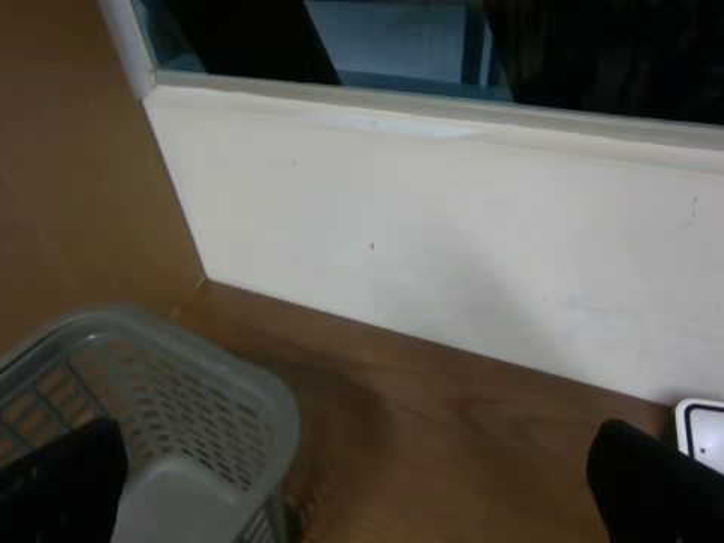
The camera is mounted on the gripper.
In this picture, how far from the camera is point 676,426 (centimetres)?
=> About 57.5cm from the camera.
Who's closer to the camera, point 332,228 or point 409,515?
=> Point 409,515 is closer.
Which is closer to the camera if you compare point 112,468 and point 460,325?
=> Point 112,468 is nearer.
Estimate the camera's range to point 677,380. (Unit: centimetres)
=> That's 65.1cm.
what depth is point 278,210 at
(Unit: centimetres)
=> 73.8cm.
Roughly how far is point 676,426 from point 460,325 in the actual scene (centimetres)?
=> About 29.7cm, straight-line.
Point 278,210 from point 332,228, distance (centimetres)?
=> Roughly 9.1cm.
